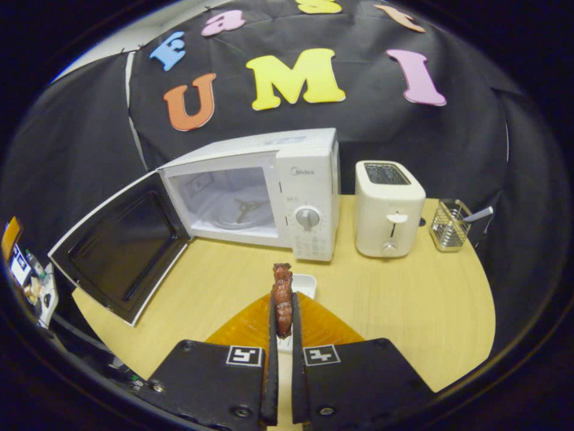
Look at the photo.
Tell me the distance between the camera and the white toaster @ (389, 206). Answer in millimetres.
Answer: 324
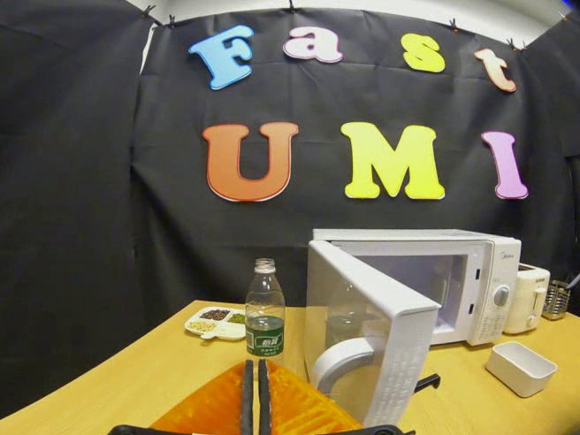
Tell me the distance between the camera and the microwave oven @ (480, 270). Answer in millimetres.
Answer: 409
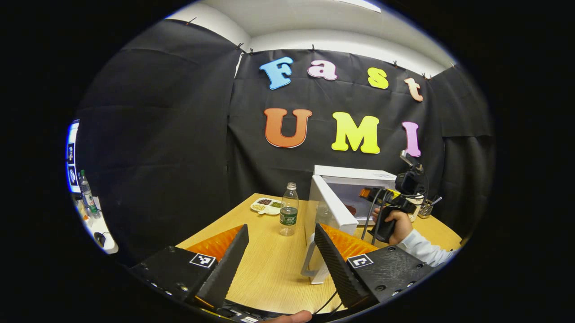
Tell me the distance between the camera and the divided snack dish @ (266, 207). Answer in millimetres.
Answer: 631
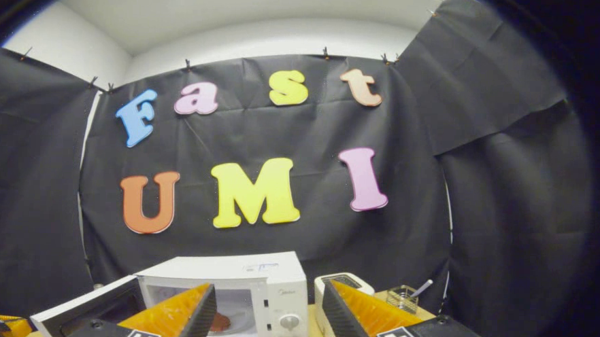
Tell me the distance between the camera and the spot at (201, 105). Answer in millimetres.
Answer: 949
